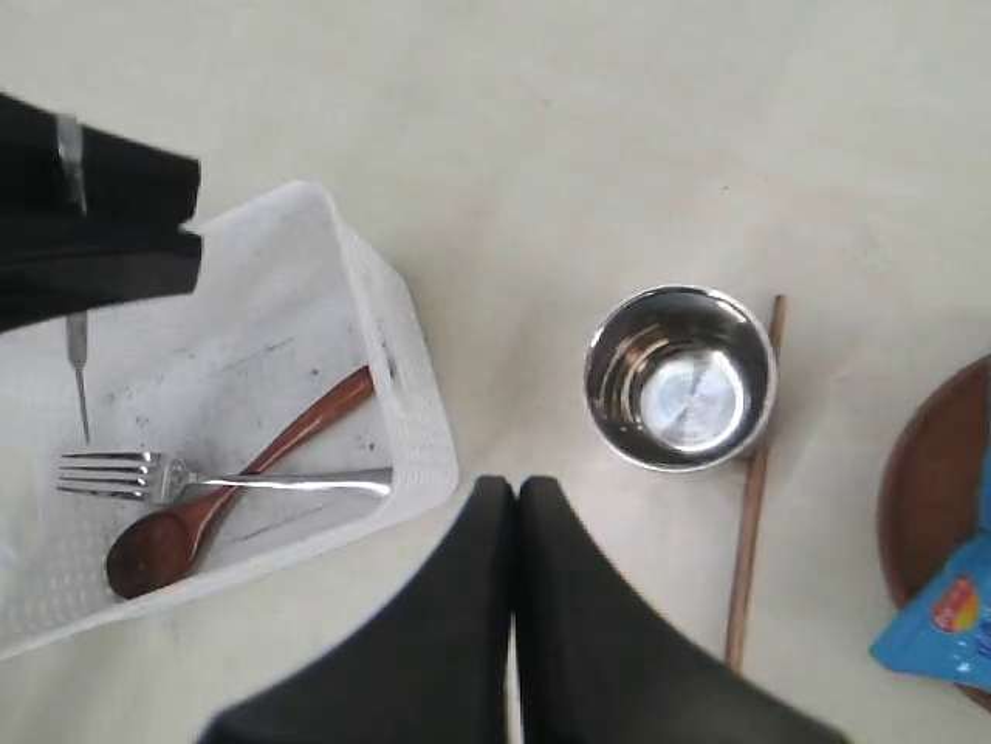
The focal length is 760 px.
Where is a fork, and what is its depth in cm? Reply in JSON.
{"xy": [132, 476], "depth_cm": 40.9}
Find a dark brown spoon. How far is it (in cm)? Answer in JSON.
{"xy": [152, 554], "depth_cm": 39.9}
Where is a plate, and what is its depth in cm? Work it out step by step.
Location: (926, 504)
Edges: (917, 593), (945, 381)
Span in pixels = sqrt((945 - 917)**2 + (593 - 381)**2) = 214 px
Real span ~ 8.1 cm
Distance from the camera = focal length * real span / span in pixels = 760 * 8.1 / 214 = 28.8 cm
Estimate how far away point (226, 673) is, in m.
0.40
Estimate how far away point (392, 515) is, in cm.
33.3
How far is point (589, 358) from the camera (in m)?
0.28
